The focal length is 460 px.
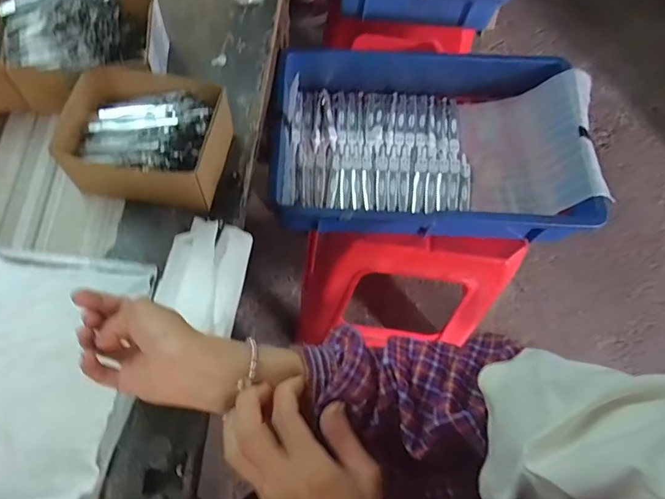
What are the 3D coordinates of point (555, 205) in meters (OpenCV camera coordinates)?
(0.303, -0.058, 0.682)

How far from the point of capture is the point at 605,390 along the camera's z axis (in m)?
0.270

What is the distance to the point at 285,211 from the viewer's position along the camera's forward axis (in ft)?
1.990

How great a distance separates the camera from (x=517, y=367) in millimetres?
297

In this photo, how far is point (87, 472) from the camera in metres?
0.346

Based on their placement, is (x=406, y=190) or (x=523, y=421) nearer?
(x=523, y=421)

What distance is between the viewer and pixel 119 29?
513mm

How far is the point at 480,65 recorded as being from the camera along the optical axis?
0.735m

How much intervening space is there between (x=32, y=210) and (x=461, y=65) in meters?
0.626

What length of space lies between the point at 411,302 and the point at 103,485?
0.822 meters

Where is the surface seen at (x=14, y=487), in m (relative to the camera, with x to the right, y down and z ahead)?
(-0.257, 0.192, 0.334)

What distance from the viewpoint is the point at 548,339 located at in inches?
42.77

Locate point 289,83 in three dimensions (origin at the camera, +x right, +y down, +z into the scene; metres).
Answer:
(-0.068, -0.241, 0.691)

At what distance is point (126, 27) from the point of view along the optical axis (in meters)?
0.514

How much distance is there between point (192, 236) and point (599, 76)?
1560 millimetres

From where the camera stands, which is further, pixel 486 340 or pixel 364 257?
pixel 364 257

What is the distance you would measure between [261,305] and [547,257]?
0.696 meters

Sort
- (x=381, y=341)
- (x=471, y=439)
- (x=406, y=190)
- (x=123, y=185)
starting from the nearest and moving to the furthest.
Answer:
(x=471, y=439)
(x=123, y=185)
(x=406, y=190)
(x=381, y=341)

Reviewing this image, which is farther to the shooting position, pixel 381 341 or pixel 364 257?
pixel 381 341

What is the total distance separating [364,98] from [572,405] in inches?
22.24

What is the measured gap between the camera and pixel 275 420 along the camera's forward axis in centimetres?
29.4

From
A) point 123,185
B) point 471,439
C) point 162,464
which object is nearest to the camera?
point 471,439

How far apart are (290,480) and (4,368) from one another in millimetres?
285
